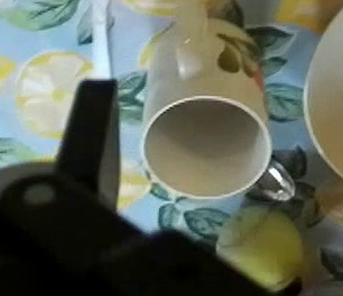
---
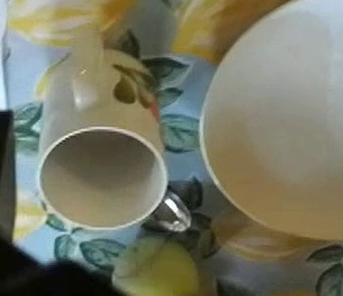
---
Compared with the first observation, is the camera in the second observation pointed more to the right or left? right
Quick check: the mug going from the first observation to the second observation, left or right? left
